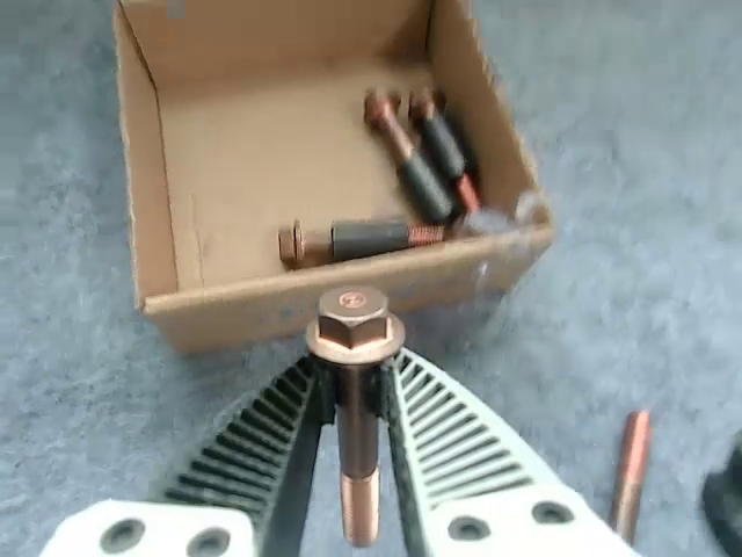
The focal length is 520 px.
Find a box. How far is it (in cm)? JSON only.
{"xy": [248, 139], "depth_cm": 26.6}
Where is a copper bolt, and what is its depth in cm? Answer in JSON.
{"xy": [638, 434], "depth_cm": 21.4}
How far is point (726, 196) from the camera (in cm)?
26.6
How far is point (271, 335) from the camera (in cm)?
22.1
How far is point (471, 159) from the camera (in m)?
0.250
